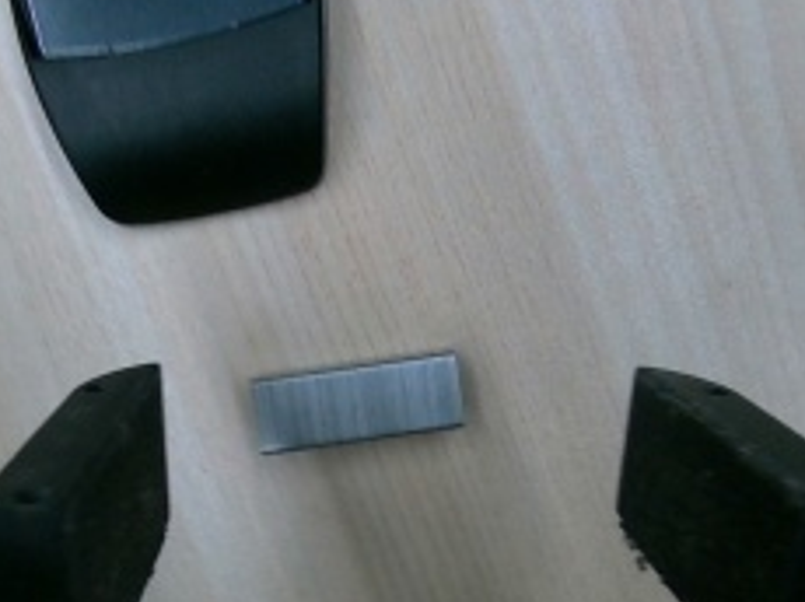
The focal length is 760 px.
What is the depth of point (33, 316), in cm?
13.5
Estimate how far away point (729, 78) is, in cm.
12.7
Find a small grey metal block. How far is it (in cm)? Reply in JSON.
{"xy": [351, 404], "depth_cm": 12.6}
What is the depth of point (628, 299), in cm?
13.1
